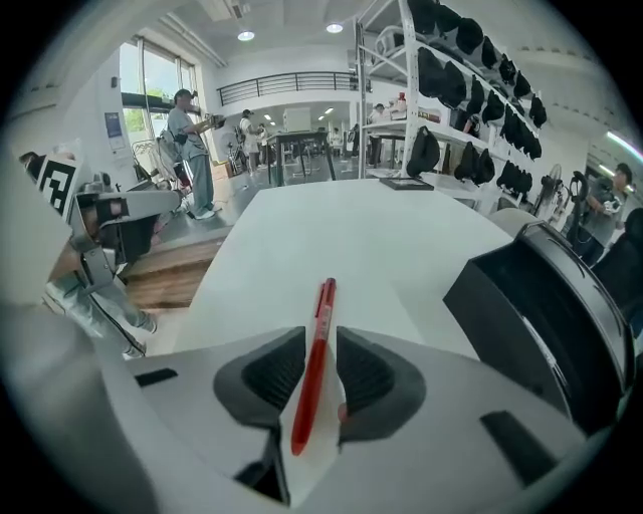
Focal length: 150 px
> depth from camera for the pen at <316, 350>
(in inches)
3.9 in.
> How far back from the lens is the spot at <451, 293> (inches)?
4.5 in.
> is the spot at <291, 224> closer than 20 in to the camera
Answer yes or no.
Yes.
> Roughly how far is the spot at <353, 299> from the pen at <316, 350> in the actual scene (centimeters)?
6.0 cm.
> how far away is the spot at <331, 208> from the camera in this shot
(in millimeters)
316 mm.
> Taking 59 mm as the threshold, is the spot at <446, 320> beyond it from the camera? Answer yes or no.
Yes.
